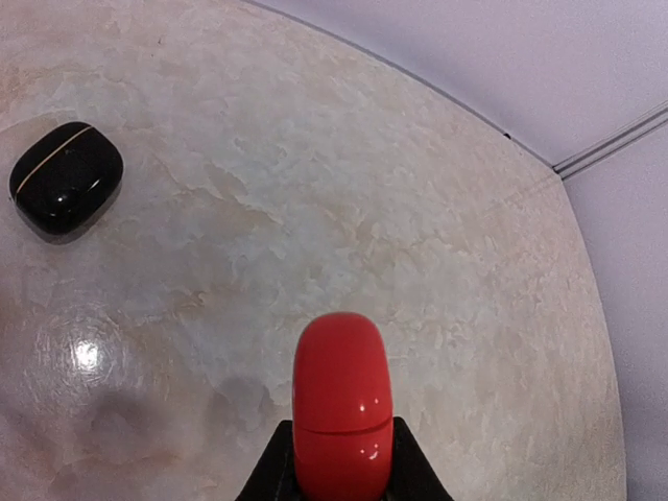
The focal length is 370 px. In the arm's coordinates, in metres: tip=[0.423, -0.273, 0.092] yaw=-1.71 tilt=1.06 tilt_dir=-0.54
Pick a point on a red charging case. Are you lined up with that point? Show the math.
Red charging case: at (341, 391)
Going straight down, the gripper lands at: (339, 433)
Gap right in the image: about -0.023 m
Gap up in the image: about 0.008 m
Image right, in the arm's axes = (cos(yaw), sin(yaw)) = (cos(-1.71), sin(-1.71)) = (-0.139, -0.990)
Image up, in the arm's axes = (-sin(yaw), cos(yaw)) = (0.990, -0.139)
Move = gap right * image right + gap up * image up = -0.023 * (-0.139, -0.990) + 0.008 * (0.990, -0.139) = (0.011, 0.022) m
New position = tip + move = (0.423, -0.273) + (0.011, 0.022) = (0.434, -0.251) m
Distance to move = sqrt(0.011^2 + 0.022^2) = 0.025 m
Lined up (within 0.02 m)? 0.025 >= 0.02, so no
